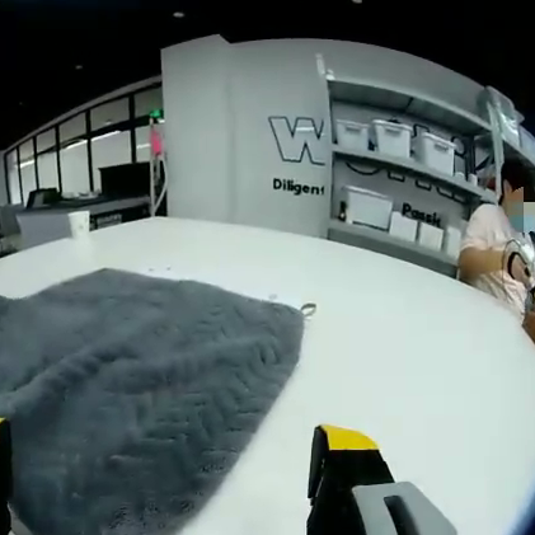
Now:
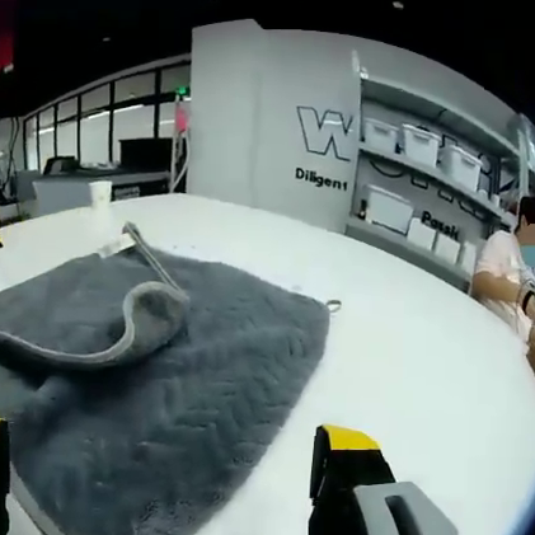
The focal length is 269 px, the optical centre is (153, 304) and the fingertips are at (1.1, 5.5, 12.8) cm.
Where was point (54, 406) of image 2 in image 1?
[31, 425]
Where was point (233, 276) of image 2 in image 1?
[205, 292]
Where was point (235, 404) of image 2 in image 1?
[206, 414]
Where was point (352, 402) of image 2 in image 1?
[332, 401]
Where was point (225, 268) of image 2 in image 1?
[197, 286]
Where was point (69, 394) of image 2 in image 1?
[45, 414]
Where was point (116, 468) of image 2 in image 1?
[89, 479]
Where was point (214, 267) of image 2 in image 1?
[186, 285]
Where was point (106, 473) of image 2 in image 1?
[80, 484]
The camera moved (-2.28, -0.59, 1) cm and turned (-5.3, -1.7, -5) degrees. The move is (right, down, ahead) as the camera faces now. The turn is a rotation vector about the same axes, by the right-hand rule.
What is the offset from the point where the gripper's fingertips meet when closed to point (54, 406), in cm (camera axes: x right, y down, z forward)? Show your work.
In image 1: (31, 425)
Lens distortion: too large to triangulate
Depth by eye ≈ 16.6 cm
Right of the camera ≈ -6.8 cm
Down from the camera ≈ 7.0 cm
Offset = (right, down, depth) - fingertips = (-6.8, 7.0, 16.6) - (1.1, 5.5, 12.8) = (-7.9, 1.5, 3.8) cm
Between the fingers? no
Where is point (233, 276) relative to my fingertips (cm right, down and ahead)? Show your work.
In image 1: (205, 292)
Lens distortion: too large to triangulate
Depth by eye ≈ 32.7 cm
Right of the camera ≈ 10.0 cm
Down from the camera ≈ -3.6 cm
Offset = (right, down, depth) - fingertips = (10.0, -3.6, 32.7) - (1.1, 5.5, 12.8) = (8.9, -9.1, 19.9) cm
Between the fingers? no
